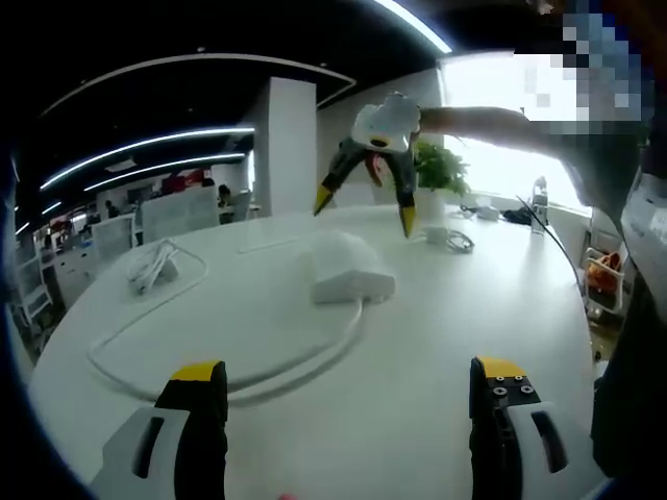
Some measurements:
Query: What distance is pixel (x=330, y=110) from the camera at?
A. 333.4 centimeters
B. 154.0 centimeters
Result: A
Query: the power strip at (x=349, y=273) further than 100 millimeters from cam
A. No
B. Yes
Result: B
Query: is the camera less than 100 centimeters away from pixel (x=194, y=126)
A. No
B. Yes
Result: A
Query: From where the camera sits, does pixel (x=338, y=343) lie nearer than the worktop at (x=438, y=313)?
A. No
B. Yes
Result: B
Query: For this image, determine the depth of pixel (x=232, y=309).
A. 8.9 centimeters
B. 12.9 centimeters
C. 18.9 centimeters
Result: C
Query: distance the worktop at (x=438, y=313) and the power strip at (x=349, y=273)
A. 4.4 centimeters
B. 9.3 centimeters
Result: B
